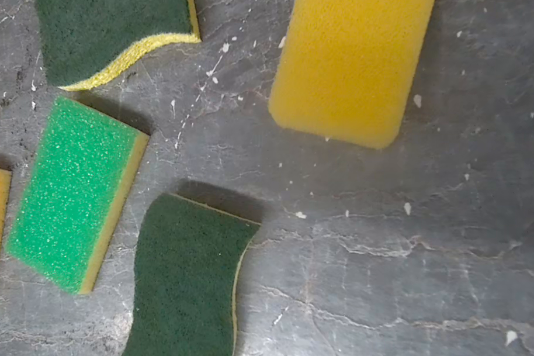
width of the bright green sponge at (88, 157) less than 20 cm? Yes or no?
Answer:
yes
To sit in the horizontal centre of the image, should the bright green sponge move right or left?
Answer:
right
